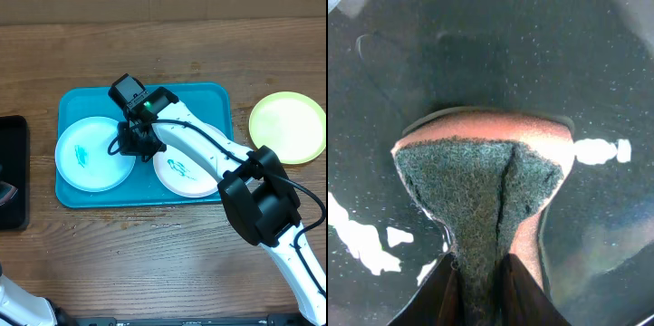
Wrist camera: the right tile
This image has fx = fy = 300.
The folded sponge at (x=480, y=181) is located 34 mm from the end effector's fingertips.
